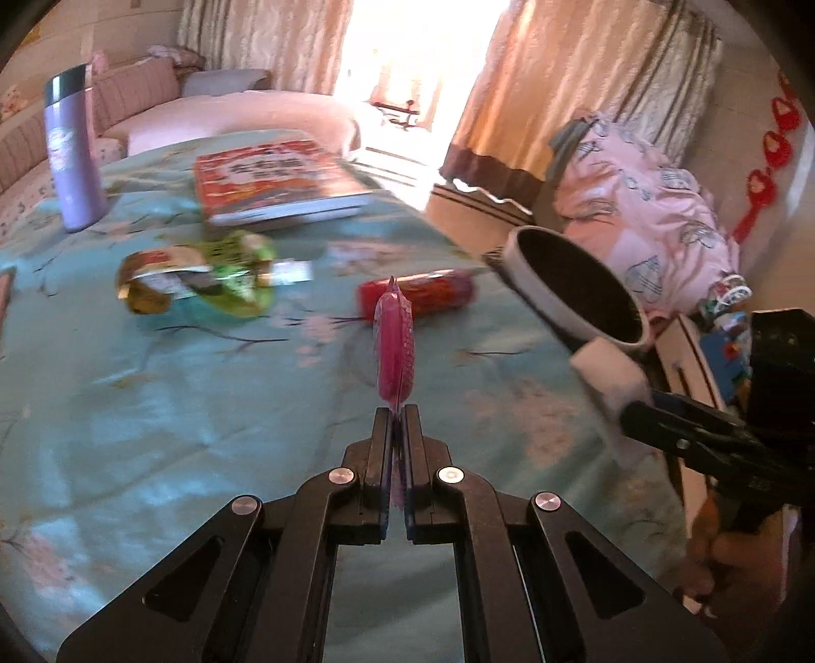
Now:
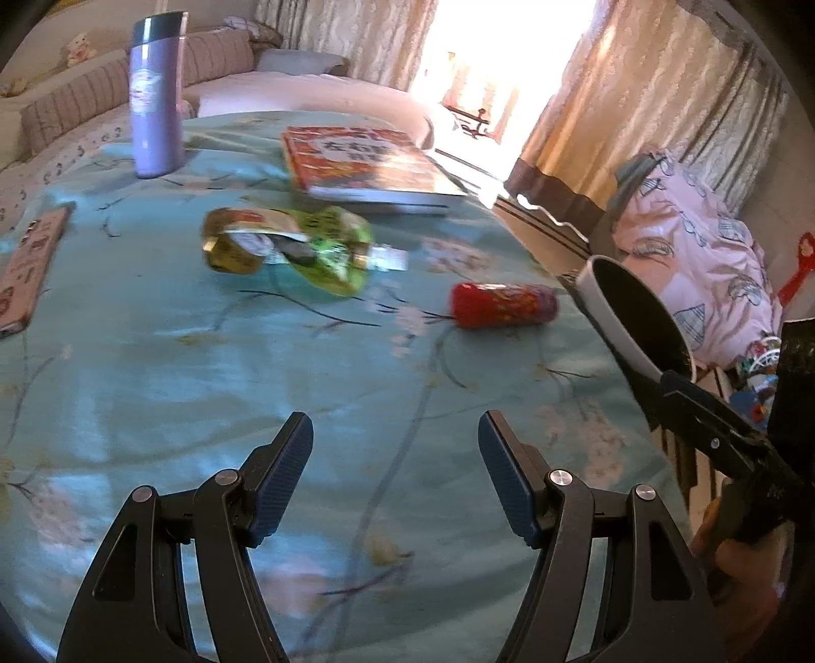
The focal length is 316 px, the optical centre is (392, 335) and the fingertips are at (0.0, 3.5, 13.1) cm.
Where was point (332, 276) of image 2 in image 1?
[238, 300]
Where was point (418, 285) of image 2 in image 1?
[326, 292]
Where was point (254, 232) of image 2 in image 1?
[161, 272]
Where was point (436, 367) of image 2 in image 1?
[346, 371]
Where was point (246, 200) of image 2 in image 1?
[161, 239]
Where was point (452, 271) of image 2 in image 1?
[361, 271]
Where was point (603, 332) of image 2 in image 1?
[534, 304]
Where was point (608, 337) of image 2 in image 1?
[541, 309]
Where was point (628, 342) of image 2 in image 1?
[562, 311]
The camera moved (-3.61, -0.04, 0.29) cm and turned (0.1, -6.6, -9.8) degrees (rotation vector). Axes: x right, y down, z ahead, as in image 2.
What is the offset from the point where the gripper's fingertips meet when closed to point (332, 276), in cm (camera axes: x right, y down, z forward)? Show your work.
Match in image 1: (238, 300)
Lens distortion: too large to triangulate
Depth ≈ 20.6 cm
Right of the camera = (x − centre x) × depth / focal length = (332 − 392) × 20.6 / 316 = -3.9 cm
Down from the camera = (y − centre y) × depth / focal length = (276 − 335) × 20.6 / 316 = -3.8 cm
Offset = (right, down, depth) − fingertips = (-3.9, -3.8, 20.6) − (0.0, 3.5, 13.1) = (-3.9, -7.3, 7.5) cm
Between the fingers? no
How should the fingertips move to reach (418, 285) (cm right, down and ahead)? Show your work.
Match in image 1: (326, 292)
Lens distortion: small
Corrected for the turn = (326, 292) rotated by (-0.1, 6.6, 9.8) degrees = (371, 286)
Disparity in x = 371 − 418 = -47 px
Pixels from centre = 371 − 392 = -21 px
Depth = (focal length × move right − pixels from centre × move ahead) / disparity = (316 × (-3.61) − (-21) × 0.29) / (-47) = (-1140.76 − (-6.09)) / (-47) = -1134.67 / (-47) = 24.1 cm
Right of the camera = (x − centre x) × depth / focal length = (418 − 392) × 24.1 / 316 = 2.0 cm
Down from the camera = (y − centre y) × depth / focal length = (285 − 335) × 24.1 / 316 = -3.8 cm
Offset = (right, down, depth) − fingertips = (2.0, -3.8, 24.1) − (0.0, 3.5, 13.1) = (2.0, -7.3, 11.0) cm
Between the fingers? no
